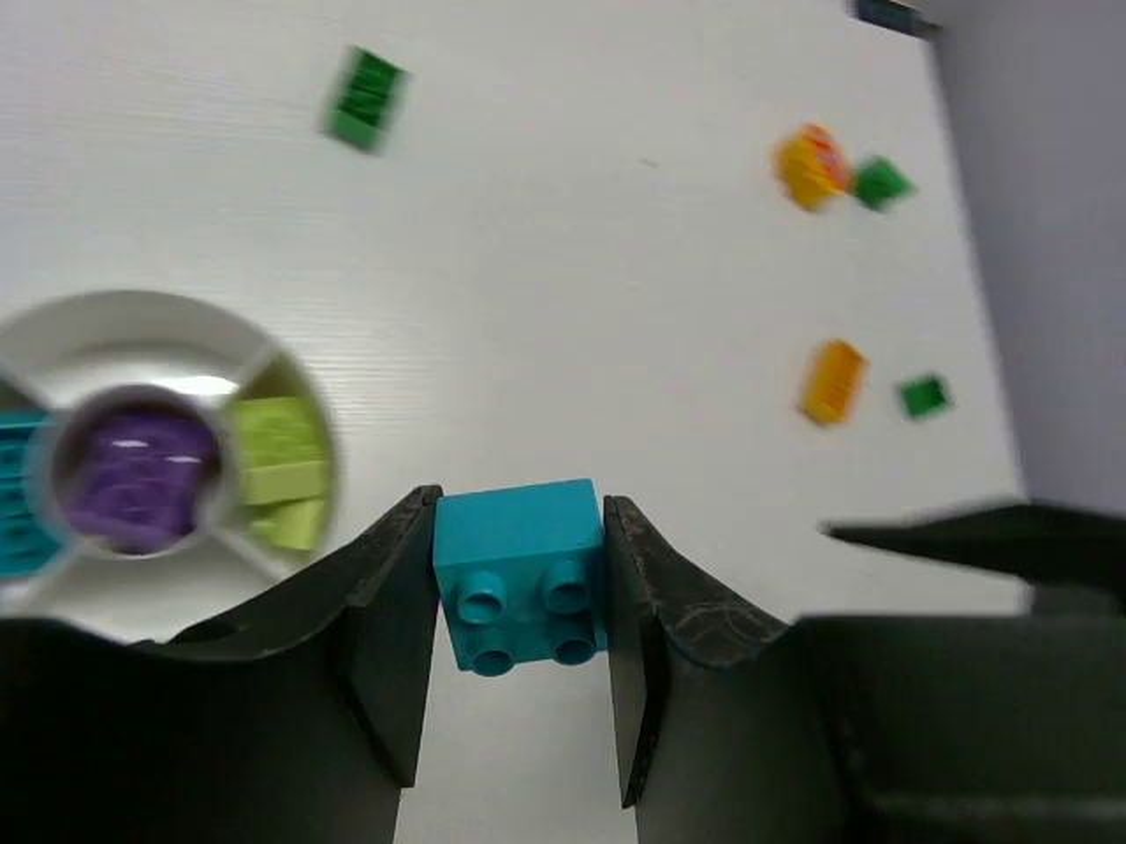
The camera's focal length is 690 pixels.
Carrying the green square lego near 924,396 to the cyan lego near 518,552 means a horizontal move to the left in the frame.
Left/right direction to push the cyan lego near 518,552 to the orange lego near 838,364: right.
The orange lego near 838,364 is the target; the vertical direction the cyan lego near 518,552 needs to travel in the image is up.
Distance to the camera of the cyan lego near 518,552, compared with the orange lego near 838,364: closer.
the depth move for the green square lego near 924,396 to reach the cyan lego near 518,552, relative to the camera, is closer
